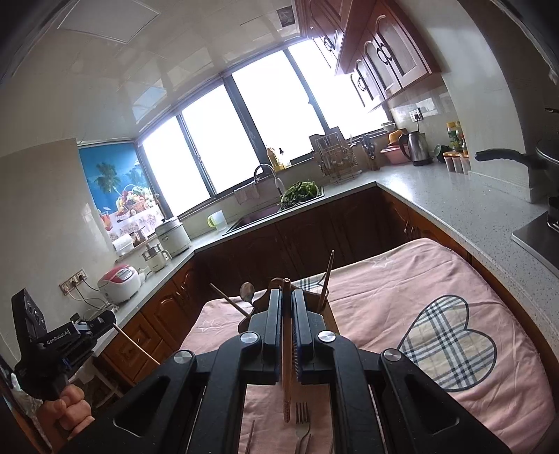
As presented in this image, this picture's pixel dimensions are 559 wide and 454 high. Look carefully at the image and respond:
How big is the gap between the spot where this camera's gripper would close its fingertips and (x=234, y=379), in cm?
7.6

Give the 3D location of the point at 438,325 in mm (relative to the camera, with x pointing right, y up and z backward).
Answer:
(275, -154, -289)

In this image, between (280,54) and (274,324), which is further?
(280,54)

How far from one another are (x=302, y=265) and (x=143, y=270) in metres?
1.267

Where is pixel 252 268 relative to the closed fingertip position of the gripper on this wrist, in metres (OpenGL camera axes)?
(-0.235, -0.180, -1.457)

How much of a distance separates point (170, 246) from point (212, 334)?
1324 millimetres

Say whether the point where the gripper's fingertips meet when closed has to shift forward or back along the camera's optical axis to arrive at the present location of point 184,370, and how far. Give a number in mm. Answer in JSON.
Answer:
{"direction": "back", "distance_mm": 73}

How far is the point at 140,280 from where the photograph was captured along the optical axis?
3.993 ft

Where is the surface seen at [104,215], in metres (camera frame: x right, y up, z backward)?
(-1.657, 0.221, -1.460)

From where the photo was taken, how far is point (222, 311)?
665 mm

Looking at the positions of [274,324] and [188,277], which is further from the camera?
[188,277]

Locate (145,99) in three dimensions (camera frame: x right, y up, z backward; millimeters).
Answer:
(-1317, 1329, -1398)

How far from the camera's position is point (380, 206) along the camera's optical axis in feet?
4.109

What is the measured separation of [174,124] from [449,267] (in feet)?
8.655

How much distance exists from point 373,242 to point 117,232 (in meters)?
2.179

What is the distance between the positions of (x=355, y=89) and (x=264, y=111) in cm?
89.3

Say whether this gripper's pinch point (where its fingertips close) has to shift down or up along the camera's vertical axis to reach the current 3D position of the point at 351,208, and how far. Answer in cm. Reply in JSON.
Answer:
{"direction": "up", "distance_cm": 23.1}

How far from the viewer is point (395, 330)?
0.341 metres

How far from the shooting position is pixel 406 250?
54.1 centimetres

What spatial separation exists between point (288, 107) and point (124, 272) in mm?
1954

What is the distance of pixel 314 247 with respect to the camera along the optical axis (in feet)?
4.764

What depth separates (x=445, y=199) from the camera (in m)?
0.587

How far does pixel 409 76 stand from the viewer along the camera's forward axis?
2.028ft

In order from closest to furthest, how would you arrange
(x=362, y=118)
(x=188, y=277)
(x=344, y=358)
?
(x=344, y=358), (x=188, y=277), (x=362, y=118)

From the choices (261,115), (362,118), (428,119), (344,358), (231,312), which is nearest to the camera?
(344,358)

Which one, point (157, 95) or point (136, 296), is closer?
point (136, 296)

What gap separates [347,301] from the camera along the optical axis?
0.483 meters
